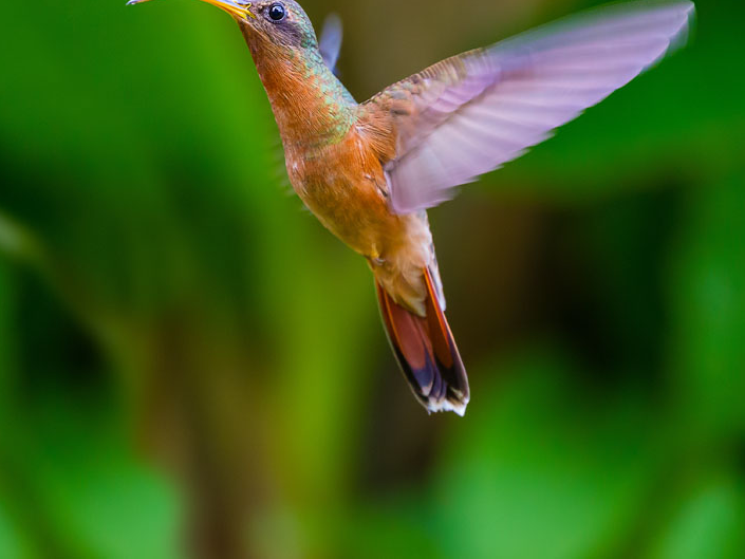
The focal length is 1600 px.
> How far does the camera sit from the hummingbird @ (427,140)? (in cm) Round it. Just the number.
35
